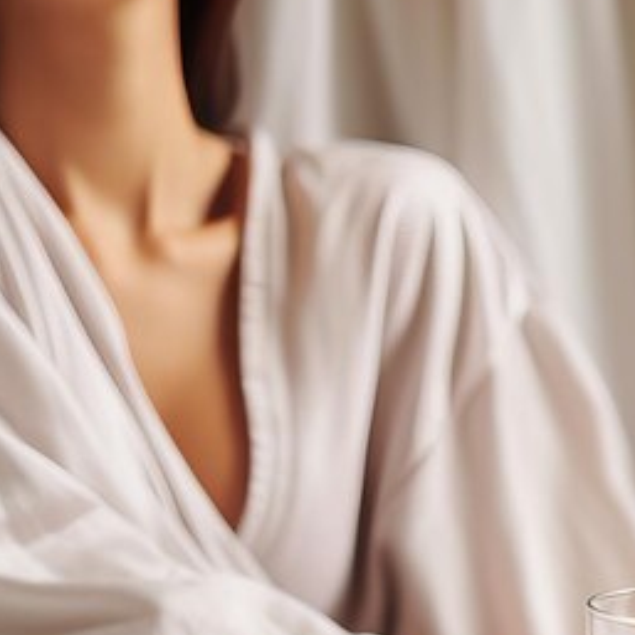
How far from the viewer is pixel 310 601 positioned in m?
1.40

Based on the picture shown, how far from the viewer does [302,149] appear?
148 centimetres

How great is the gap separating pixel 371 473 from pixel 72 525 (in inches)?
10.5

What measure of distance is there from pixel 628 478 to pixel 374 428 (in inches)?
7.3

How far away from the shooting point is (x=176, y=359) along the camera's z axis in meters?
1.38

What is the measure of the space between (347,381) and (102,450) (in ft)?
0.61

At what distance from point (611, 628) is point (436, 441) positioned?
1.64ft

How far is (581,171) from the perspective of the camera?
157 centimetres

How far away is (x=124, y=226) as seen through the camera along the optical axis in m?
1.41

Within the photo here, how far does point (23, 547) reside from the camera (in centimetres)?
124

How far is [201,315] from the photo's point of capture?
140 centimetres

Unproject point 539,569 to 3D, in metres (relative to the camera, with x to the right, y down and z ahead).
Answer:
(0.15, 0.17, 1.42)

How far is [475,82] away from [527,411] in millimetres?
253

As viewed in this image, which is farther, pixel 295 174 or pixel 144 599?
pixel 295 174

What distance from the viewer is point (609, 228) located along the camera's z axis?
158 centimetres

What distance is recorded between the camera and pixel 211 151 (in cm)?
146

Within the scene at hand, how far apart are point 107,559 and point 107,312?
18 cm

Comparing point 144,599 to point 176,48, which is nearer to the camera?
point 144,599

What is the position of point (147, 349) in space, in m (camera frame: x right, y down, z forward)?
(-0.11, 0.02, 1.38)

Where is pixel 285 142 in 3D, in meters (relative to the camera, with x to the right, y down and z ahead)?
(-0.02, -0.13, 1.51)

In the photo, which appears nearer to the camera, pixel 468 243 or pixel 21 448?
pixel 21 448
